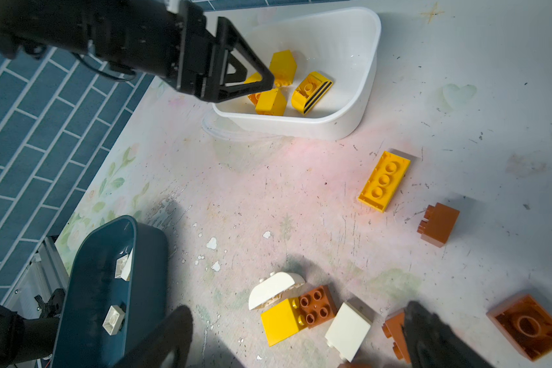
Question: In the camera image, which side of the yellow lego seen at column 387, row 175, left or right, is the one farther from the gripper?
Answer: right

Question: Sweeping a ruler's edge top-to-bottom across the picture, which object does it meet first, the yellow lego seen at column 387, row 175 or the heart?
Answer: the heart

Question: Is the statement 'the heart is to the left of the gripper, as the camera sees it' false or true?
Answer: false

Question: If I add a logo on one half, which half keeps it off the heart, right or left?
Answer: left

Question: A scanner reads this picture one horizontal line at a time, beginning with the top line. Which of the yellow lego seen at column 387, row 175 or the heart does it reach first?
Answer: the heart

